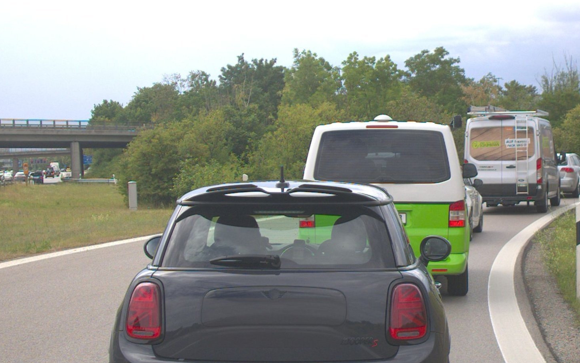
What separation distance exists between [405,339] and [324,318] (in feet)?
1.34

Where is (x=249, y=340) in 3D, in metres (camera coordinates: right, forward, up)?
(-0.19, 6.45, -0.74)

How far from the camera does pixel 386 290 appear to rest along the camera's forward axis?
646 cm

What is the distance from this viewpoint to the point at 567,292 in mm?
16072

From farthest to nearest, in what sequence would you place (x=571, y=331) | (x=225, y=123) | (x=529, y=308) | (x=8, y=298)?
(x=225, y=123), (x=8, y=298), (x=529, y=308), (x=571, y=331)

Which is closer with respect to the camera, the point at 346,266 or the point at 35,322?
the point at 346,266

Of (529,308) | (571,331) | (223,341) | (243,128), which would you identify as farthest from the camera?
(243,128)

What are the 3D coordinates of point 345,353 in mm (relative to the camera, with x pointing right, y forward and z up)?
(260, 6386, -800)

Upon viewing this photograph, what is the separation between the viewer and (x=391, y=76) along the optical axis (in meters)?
76.1

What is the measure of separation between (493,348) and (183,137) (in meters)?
53.1

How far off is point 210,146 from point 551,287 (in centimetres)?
4834

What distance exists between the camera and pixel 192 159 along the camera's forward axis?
62.9m

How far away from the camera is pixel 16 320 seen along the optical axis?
13204mm

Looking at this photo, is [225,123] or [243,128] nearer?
[225,123]

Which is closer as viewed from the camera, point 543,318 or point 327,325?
point 327,325

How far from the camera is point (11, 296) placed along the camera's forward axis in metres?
15.3

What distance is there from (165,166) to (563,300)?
48.9 m

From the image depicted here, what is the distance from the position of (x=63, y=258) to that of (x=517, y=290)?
7974mm

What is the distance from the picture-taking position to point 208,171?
5860cm

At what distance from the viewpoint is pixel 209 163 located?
59.6 metres

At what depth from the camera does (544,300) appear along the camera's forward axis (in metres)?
15.4

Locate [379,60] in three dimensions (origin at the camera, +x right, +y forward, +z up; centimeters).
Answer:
(499, 7596, 668)

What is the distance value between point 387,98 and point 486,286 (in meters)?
62.7
